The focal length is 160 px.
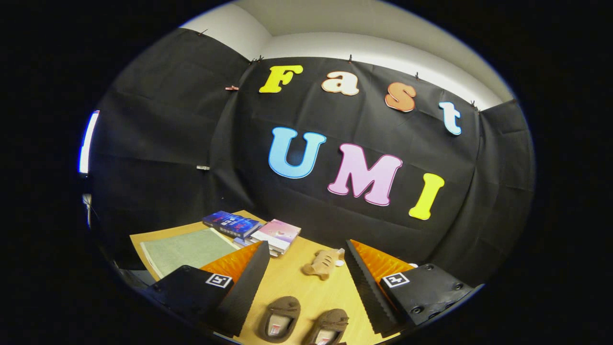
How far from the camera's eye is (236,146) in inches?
42.61

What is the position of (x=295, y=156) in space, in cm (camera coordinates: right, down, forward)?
(-9.6, -15.3, 95.2)

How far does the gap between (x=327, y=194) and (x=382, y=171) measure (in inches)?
13.80

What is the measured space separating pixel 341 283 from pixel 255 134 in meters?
1.13

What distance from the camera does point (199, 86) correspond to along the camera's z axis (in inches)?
30.76

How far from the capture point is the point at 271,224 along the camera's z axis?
0.72 meters

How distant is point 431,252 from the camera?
71.8 centimetres

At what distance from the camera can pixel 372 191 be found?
833 mm

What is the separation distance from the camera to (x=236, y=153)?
3.545 feet

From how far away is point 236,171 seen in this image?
1.09m

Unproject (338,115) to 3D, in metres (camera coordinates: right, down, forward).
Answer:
(0.169, -0.447, 0.891)

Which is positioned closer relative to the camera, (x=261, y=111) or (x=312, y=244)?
(x=312, y=244)

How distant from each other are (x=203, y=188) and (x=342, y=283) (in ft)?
3.92

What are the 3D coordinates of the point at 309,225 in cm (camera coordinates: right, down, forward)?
(-0.8, 32.5, 91.6)

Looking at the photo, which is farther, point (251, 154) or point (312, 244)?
point (251, 154)

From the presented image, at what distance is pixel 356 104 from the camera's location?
0.86 meters

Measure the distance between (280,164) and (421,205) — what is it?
36.40 inches

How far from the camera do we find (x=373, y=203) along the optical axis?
830 millimetres

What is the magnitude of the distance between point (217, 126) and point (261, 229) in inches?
40.67

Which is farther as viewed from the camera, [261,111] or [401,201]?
[261,111]

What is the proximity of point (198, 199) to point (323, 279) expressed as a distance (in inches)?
42.76
